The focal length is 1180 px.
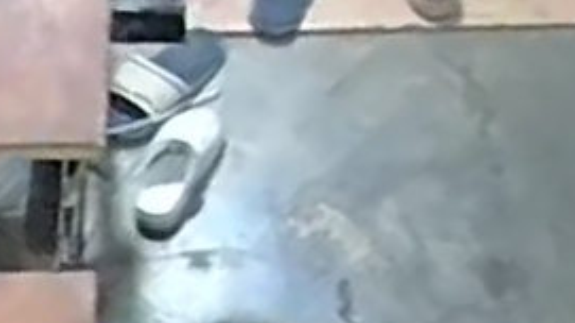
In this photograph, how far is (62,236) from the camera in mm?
1837

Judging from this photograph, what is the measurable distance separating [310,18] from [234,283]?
670 millimetres

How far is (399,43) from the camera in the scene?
2379mm

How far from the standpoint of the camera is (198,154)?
196.1 cm

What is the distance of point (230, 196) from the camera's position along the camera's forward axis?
196.6 cm

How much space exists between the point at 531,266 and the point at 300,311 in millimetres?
379

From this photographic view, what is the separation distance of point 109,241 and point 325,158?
1.337ft

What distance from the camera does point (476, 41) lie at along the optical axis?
2.40 m

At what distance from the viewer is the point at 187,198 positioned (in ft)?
6.37

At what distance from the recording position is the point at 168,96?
2037 mm

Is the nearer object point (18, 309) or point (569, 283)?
point (18, 309)

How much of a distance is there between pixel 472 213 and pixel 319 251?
0.28m

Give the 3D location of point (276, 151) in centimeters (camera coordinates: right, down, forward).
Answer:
(-1.8, -1.6, 203.7)

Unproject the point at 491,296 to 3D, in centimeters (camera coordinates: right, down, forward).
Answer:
(32.9, 21.8, 190.8)

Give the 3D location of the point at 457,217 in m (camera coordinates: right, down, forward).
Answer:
(0.287, 0.096, 2.008)

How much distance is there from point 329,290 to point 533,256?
33.3 cm

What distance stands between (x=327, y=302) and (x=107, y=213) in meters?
0.39

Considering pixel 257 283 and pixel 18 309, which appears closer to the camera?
pixel 18 309

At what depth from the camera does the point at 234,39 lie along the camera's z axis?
2.21 meters

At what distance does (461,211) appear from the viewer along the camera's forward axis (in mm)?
2018
